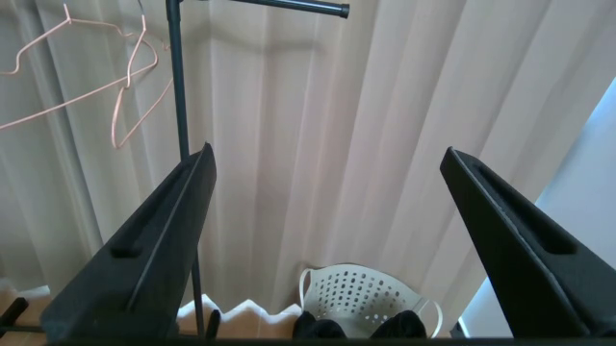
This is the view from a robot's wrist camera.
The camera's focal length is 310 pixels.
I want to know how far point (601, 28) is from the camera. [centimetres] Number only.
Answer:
74.0
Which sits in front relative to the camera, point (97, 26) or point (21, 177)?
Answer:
point (97, 26)
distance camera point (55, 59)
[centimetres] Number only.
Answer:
76.0
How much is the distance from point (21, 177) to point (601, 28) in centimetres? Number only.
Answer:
160.1
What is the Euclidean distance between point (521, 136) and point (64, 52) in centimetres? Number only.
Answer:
119.9
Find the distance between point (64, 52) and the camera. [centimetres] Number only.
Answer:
76.0
